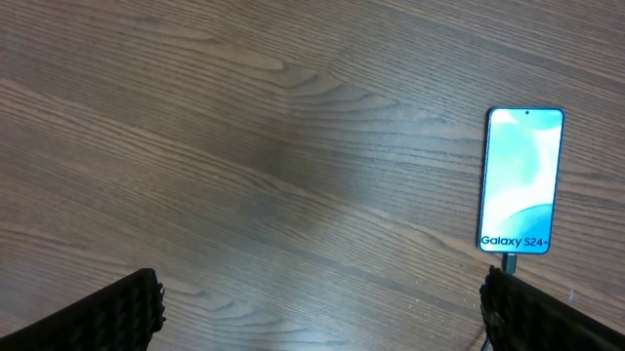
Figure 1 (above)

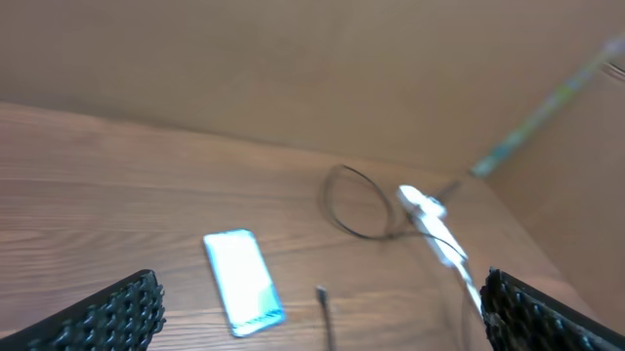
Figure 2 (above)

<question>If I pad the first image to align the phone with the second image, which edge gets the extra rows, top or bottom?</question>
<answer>top</answer>
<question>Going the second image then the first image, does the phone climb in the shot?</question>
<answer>yes</answer>
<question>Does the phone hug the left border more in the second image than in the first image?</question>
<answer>yes</answer>
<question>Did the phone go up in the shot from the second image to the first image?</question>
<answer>yes</answer>
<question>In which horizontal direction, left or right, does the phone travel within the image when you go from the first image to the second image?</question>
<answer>left</answer>
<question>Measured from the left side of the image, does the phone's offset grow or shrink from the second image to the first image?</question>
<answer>grow</answer>
